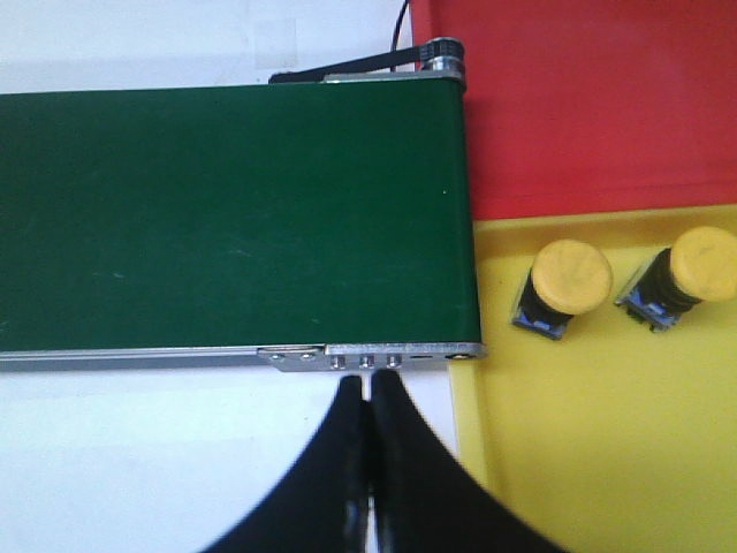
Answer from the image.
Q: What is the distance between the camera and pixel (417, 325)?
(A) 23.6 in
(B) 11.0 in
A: B
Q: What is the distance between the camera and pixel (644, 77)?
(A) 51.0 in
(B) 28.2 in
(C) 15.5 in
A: C
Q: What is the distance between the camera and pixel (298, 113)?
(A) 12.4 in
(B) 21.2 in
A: A
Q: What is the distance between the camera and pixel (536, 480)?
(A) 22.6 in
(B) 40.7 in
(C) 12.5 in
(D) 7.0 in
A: C
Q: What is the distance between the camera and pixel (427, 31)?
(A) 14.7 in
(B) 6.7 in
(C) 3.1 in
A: A
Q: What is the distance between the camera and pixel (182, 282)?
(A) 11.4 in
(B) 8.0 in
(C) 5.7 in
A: A
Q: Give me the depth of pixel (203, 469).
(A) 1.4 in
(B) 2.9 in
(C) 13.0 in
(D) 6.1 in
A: C
